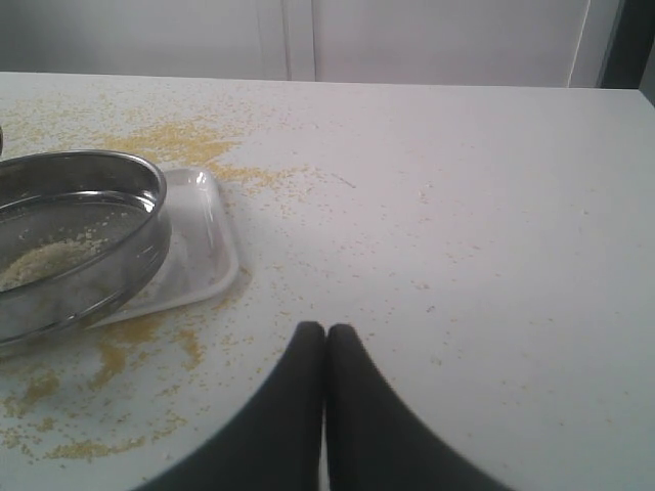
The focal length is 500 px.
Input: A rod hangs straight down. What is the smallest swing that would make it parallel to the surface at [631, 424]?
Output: Roughly 90°
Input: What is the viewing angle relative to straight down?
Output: Roughly 51°
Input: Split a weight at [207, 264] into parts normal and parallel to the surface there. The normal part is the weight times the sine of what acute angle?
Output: Roughly 90°
